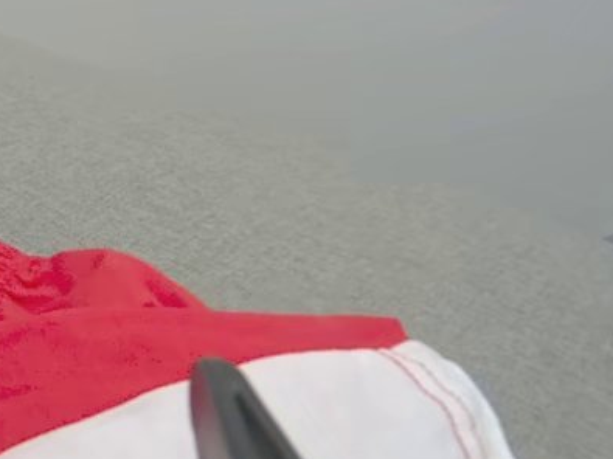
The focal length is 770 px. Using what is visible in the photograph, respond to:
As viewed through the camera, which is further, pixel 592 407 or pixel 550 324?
pixel 550 324

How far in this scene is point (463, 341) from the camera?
0.285 m

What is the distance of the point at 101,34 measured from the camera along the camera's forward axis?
2.797 feet

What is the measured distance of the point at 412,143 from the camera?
2.364 feet

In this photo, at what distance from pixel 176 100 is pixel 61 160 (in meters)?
0.130

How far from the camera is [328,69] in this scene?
73.5 cm

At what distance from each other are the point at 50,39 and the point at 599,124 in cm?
57.7

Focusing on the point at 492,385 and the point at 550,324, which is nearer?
the point at 492,385

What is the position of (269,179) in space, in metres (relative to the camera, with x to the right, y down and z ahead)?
(-0.018, -0.024, 0.377)

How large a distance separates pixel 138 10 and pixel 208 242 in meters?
0.573

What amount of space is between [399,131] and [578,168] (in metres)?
0.138

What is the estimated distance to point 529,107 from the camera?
0.666m

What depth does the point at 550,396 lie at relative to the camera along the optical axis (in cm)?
27.0

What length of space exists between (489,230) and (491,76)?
0.327 m

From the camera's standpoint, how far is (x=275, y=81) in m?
0.764

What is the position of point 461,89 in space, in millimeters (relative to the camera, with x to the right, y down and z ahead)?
(113, -108, 685)

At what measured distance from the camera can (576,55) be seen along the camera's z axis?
2.097 feet

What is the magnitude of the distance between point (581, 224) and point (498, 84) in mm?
125

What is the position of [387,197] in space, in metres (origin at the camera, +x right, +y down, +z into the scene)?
(0.034, -0.014, 0.383)

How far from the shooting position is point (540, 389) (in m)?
0.272
